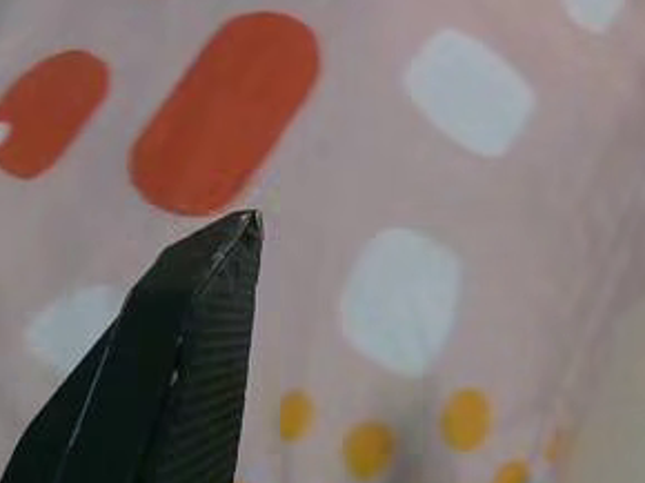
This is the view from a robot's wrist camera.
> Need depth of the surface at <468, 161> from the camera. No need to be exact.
265 mm.
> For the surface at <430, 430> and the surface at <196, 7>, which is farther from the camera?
The surface at <196, 7>.
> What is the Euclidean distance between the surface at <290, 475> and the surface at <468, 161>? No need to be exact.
98 mm.
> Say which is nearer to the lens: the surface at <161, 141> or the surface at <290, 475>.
The surface at <290, 475>.
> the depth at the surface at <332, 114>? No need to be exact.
272 mm.
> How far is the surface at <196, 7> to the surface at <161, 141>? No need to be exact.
53 mm.
